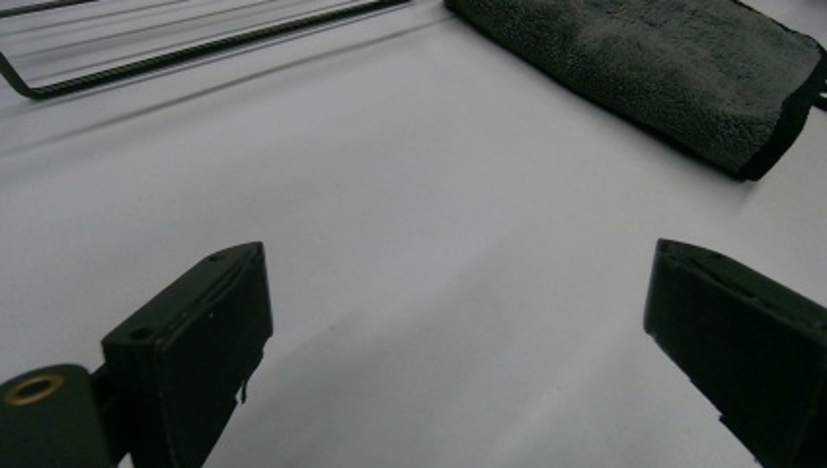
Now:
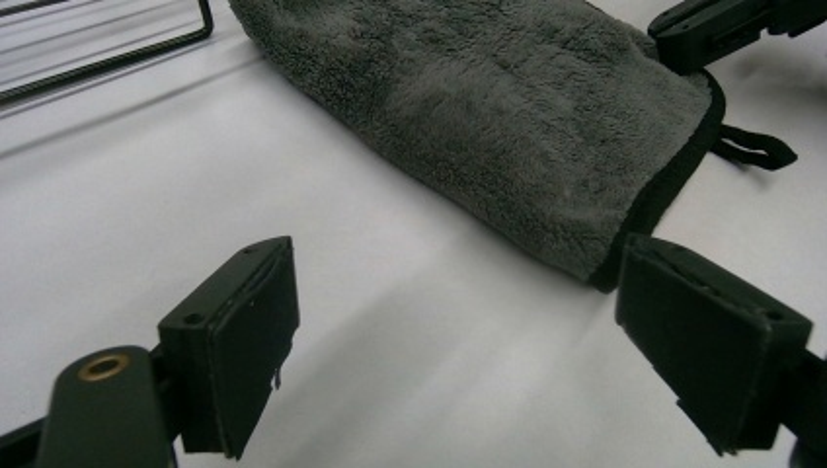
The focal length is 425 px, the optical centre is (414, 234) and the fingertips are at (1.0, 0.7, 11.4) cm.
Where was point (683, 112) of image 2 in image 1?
[798, 62]
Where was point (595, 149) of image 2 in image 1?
[735, 81]
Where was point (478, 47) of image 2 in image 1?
[628, 12]
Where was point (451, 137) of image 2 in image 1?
[632, 62]
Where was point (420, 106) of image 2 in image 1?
[602, 43]
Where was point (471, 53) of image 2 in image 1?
[623, 15]
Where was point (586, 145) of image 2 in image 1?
[727, 78]
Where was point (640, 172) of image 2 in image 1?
[777, 93]
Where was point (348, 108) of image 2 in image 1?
[544, 44]
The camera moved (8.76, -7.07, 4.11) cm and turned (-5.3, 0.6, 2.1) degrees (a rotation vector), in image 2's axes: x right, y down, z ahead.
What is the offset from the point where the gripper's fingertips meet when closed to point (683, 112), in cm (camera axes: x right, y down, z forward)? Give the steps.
Same point in image 1: (798, 62)
Lens distortion: small
Corrected for the turn = (798, 62) rotated by (5.3, -0.6, -2.1) degrees = (799, 2)
Disparity in x = 799 - 683 = 116 px
Pixels from centre = 799 - 414 = 385 px
Depth = (focal length * move right - pixels from centre * move ahead) / disparity = (425 * 8.76 - 385 * 4.11) / 116 = (3723 - 1582.35) / 116 = 2140.65 / 116 = 18.5 cm
Right of the camera ≈ 11.9 cm
Down from the camera ≈ -5.4 cm
Offset = (right, down, depth) - fingertips = (11.9, -5.4, 18.5) - (1.0, 0.7, 11.4) = (10.9, -6.1, 7.1) cm
Between the fingers? no
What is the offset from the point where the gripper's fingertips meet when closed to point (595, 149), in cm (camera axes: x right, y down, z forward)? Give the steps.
Same point in image 1: (735, 81)
Lens distortion: small
Corrected for the turn = (735, 81) rotated by (5.3, -0.6, -2.1) degrees = (734, 24)
Disparity in x = 734 - 595 = 139 px
Pixels from centre = 734 - 414 = 320 px
Depth = (focal length * move right - pixels from centre * move ahead) / disparity = (425 * 8.76 - 320 * 4.11) / 139 = (3723 - 1315.2) / 139 = 2407.8 / 139 = 17.3 cm
Right of the camera = (x - centre x) * depth / focal length = (595 - 414) * 17.3 / 425 = 7.4 cm
Down from the camera = (y - centre y) * depth / focal length = (149 - 234) * 17.3 / 425 = -3.5 cm
Offset = (right, down, depth) - fingertips = (7.4, -3.5, 17.3) - (1.0, 0.7, 11.4) = (6.4, -4.2, 5.9) cm
Between the fingers? no
